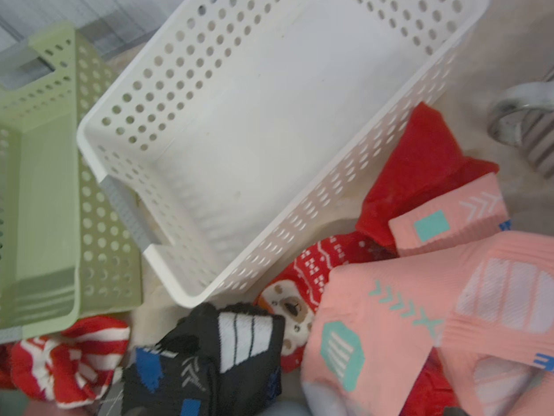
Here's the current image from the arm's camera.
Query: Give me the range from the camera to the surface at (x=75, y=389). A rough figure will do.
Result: 29 centimetres
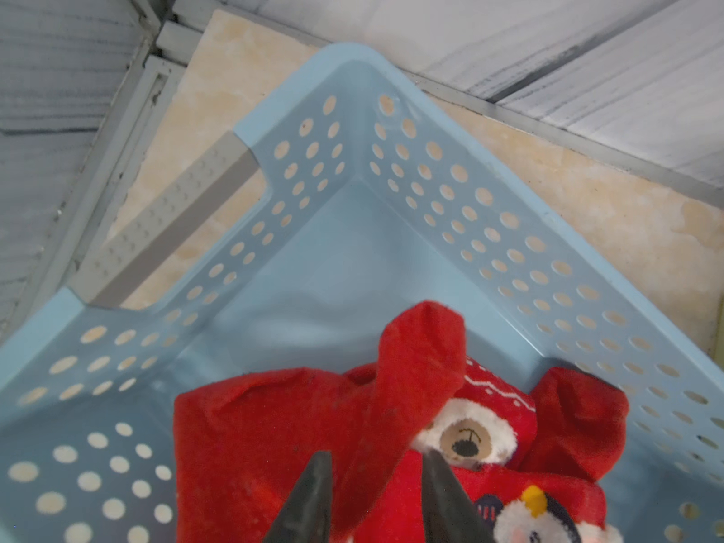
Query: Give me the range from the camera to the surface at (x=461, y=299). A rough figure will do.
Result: 19 centimetres
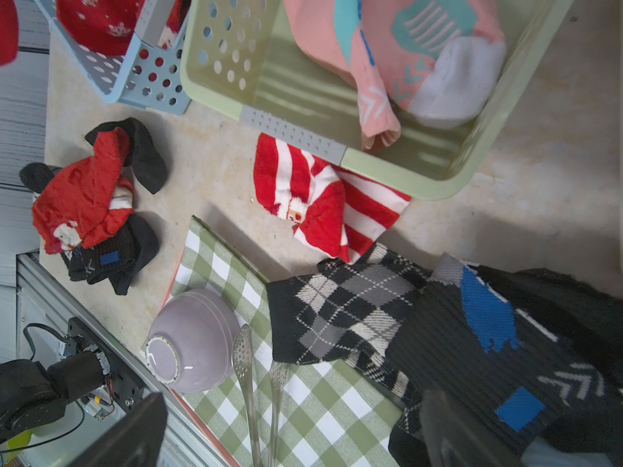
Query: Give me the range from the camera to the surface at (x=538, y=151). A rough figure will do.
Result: 19 centimetres
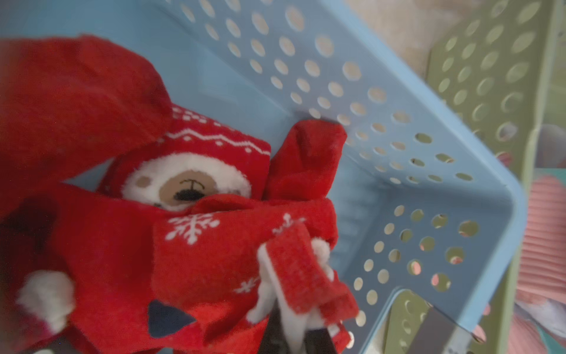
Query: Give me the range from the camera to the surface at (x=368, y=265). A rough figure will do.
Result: 15 centimetres
